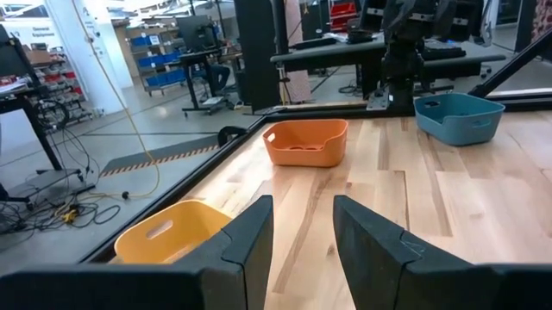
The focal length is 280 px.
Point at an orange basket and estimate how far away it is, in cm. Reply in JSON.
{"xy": [304, 142], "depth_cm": 59.4}
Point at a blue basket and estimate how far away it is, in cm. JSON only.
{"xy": [459, 108], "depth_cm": 58.5}
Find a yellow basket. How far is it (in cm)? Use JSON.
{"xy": [171, 232], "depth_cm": 34.4}
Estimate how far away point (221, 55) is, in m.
4.809
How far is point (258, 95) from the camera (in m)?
3.882
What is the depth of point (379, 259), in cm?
6.8
